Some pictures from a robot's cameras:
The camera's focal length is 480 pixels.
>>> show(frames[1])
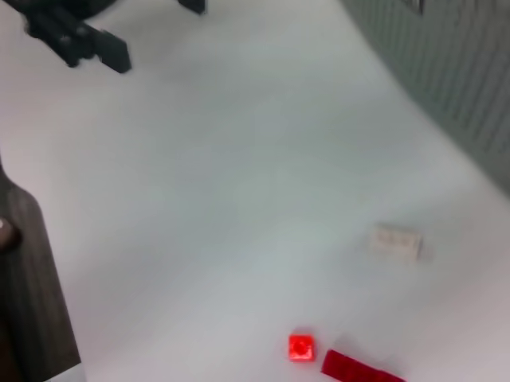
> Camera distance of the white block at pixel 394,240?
13.7 in
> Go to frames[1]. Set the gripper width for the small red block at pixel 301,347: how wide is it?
0.7 in
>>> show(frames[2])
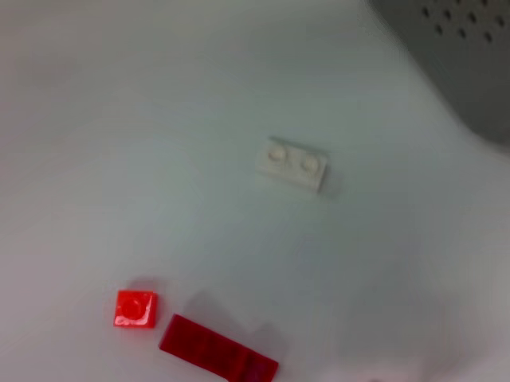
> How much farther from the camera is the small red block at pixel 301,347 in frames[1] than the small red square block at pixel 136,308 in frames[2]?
4.3 in
